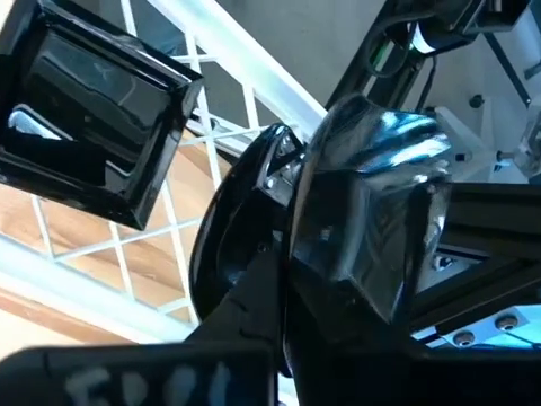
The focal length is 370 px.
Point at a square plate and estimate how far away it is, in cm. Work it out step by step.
Location: (72, 107)
Edge pixels: (41, 196), (112, 24)
Apparent size = sqrt((112 - 41)^2 + (196 - 24)^2) = 186 px
Real size: about 6.3 cm
Depth = focal length * real size / apparent size = 370 * 6.3 / 186 = 12.5 cm
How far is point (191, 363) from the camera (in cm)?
3.6
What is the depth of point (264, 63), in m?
0.165
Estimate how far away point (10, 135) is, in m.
0.115
